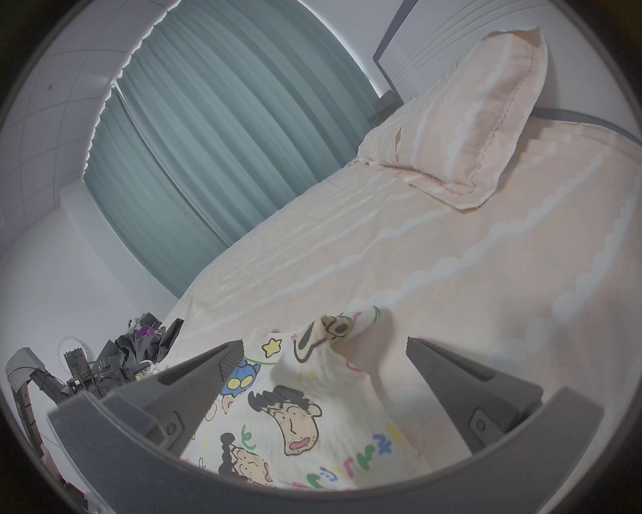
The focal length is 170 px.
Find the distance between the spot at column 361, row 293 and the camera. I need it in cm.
Around 15.3 cm.
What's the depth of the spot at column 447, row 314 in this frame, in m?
Around 0.093 m.
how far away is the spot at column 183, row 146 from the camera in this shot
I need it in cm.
Around 106.2 cm.
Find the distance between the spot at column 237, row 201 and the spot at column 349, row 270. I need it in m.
Around 1.449 m.
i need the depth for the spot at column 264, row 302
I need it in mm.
Around 249 mm.
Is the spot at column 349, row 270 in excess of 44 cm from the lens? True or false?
False.
